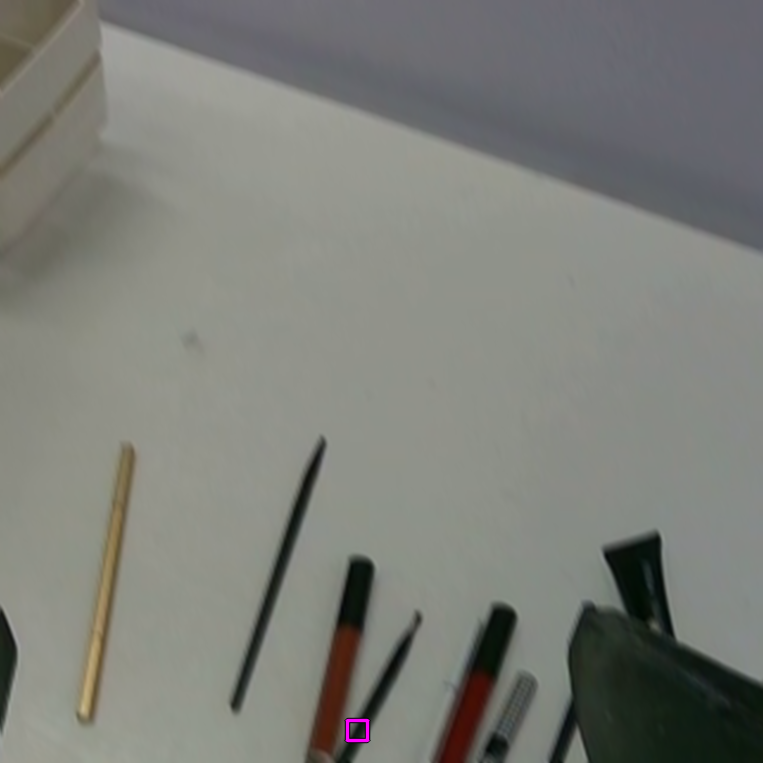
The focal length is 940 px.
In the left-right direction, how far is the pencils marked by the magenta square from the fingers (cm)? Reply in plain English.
The arm's lateral step to align the jaws with the pencils marked by the magenta square is 3.2 cm right.
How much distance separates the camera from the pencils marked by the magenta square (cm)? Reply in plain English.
The pencils marked by the magenta square sits 41.6 cm from the camera.
